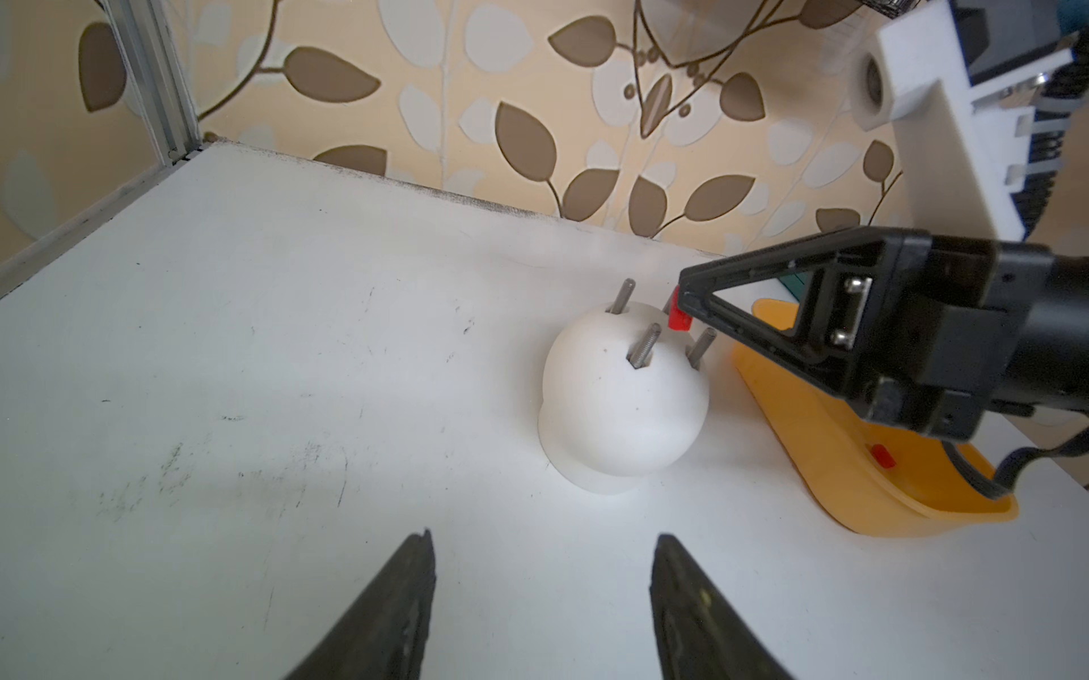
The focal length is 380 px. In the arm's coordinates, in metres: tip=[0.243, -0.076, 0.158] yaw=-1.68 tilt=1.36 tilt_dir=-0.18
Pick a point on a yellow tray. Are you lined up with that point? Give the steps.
Yellow tray: pixel (864, 508)
Spot straight below the gripper: below the image
Error right in the image ≈ 0.302 m
Error up in the image ≈ 0.110 m
Image right, in the arm's axes = (cos(yaw), sin(yaw)) = (cos(-1.68), sin(-1.68)) = (-0.109, -0.994)
Image up, in the arm's axes = (-sin(yaw), cos(yaw)) = (0.994, -0.109)
Move = error right * image right + error up * image up = 0.302 * (-0.109, -0.994) + 0.110 * (0.994, -0.109) = (0.076, -0.312) m
Target = tip + move = (0.243, -0.076) + (0.076, -0.312) = (0.319, -0.388) m
Distance to move = sqrt(0.076^2 + (-0.312)^2) = 0.321 m
Lined up (within 0.02 m)? 0.321 >= 0.02, so no
